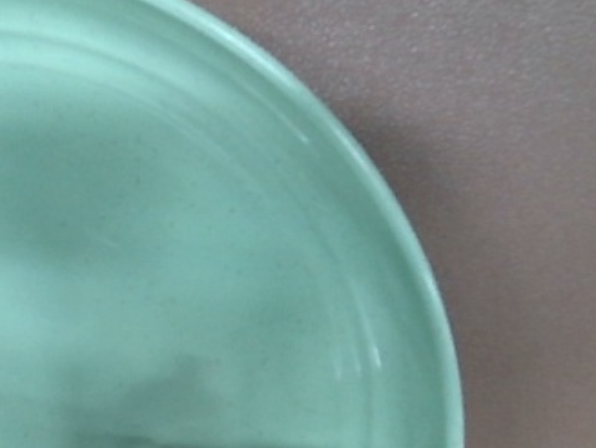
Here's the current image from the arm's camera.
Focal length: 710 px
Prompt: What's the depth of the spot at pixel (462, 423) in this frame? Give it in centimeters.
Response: 13.8 cm

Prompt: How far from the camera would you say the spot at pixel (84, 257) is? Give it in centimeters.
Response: 14.9 cm

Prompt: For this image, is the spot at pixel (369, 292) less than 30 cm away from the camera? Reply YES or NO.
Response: YES

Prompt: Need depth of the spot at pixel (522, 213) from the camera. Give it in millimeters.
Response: 158 mm

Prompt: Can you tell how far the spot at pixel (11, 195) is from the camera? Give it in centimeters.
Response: 14.6 cm

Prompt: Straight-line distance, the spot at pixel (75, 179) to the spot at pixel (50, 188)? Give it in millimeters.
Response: 6 mm

